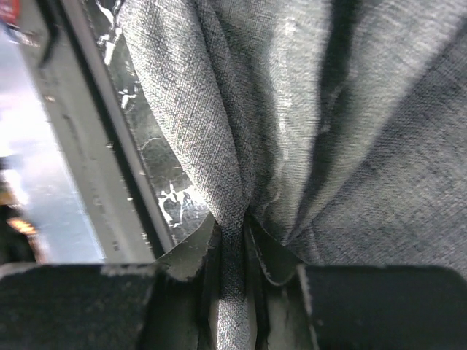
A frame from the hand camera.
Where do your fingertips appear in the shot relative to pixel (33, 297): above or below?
above

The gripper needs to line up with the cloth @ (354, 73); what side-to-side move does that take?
1.4 in right

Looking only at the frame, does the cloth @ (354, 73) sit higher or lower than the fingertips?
higher

